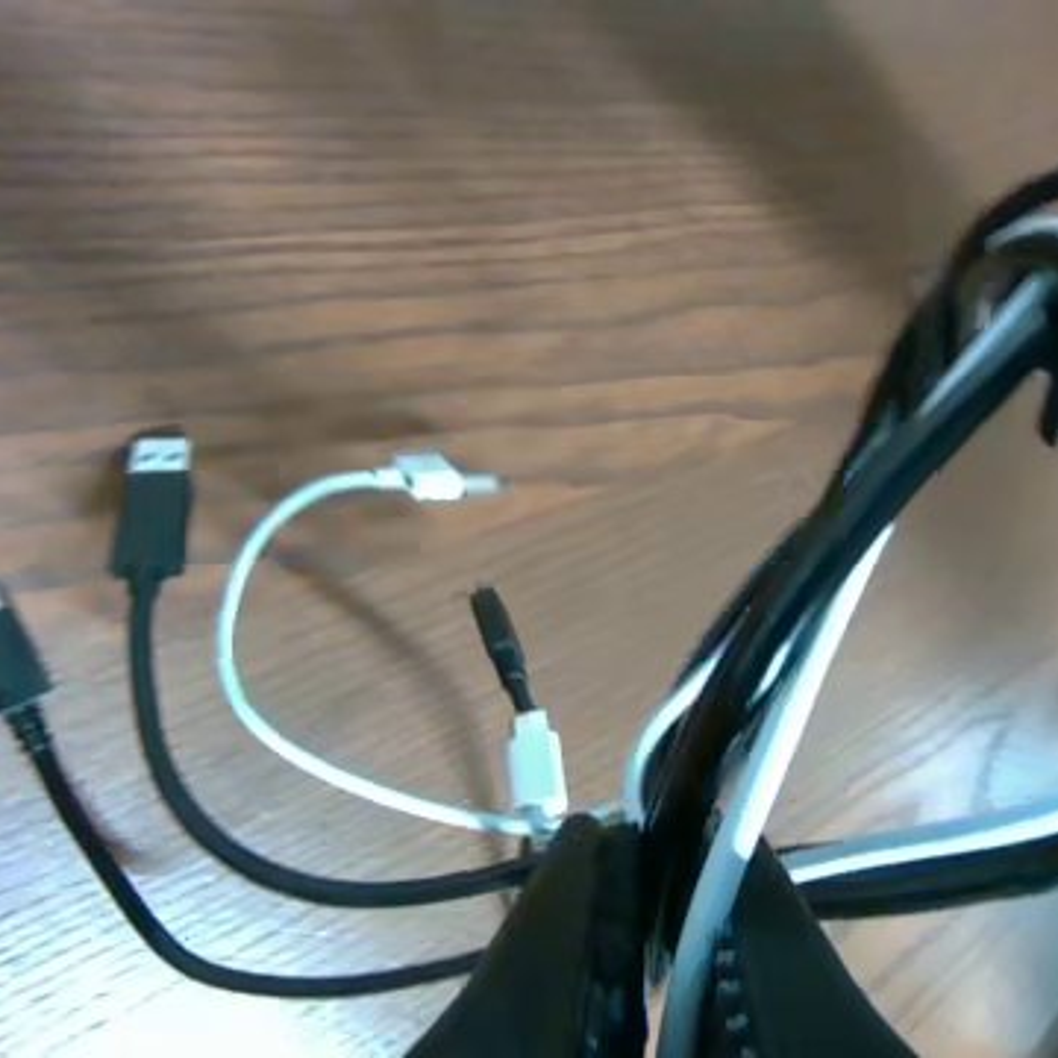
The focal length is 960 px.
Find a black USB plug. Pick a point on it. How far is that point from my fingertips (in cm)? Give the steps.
Where the fingertips would meet: at (652, 867), depth ≈ 9.5 cm
Black USB plug: at (157, 509), depth ≈ 22.8 cm
Forward = object depth − fingertip depth = 22.8 − 9.5 = 13.3 cm
Right of the fingertips ≈ -12.0 cm
Down from the fingertips ≈ -3.8 cm
Total distance = √(forward² + right² + down²) = √(13.3² + (-12.0)² + (-3.8)²) = 18.3 cm
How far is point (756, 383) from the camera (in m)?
0.379
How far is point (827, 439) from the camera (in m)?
0.406
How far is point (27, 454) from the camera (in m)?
0.217
